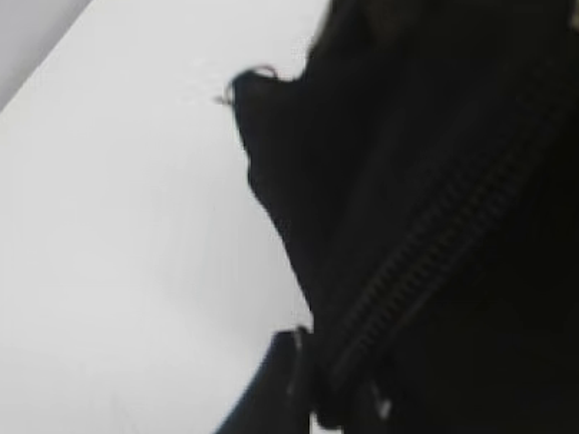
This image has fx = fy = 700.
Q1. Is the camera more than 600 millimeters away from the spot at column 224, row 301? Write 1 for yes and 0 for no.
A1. 0

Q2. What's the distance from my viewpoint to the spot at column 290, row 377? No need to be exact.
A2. 100 millimeters

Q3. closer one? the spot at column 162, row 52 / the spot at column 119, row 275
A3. the spot at column 119, row 275

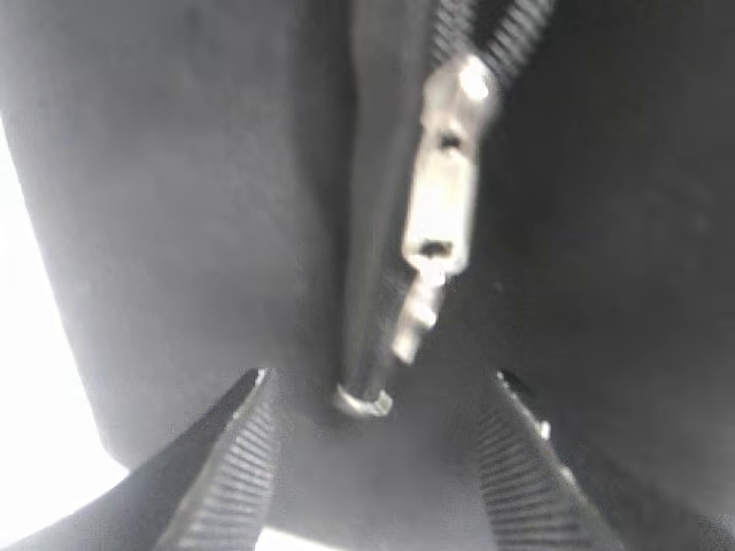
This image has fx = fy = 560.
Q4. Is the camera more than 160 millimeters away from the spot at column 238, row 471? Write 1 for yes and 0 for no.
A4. 0

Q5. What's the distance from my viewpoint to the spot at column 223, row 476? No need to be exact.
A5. 82 millimeters

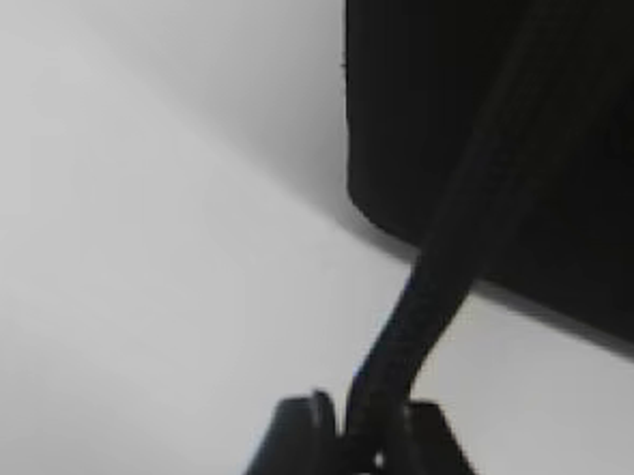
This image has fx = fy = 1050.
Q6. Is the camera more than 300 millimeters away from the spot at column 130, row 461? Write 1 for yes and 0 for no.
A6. 0

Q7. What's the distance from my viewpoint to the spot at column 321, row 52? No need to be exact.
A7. 269 millimeters

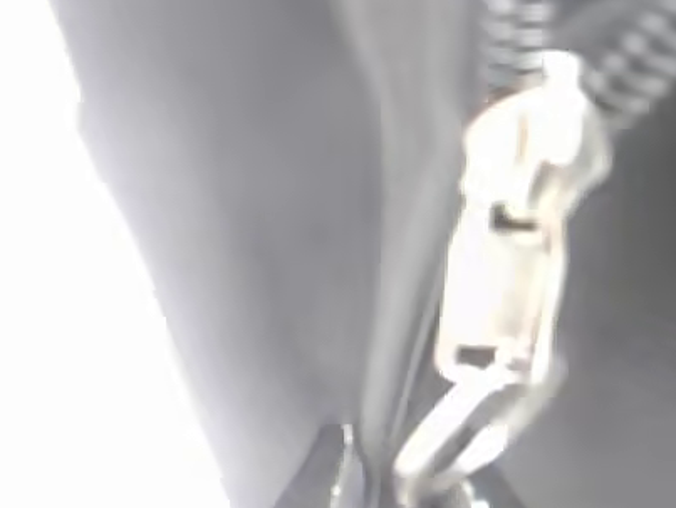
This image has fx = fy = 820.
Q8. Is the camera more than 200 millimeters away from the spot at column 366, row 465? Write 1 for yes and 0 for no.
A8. 0

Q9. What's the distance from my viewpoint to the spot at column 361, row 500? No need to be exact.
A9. 102 millimeters

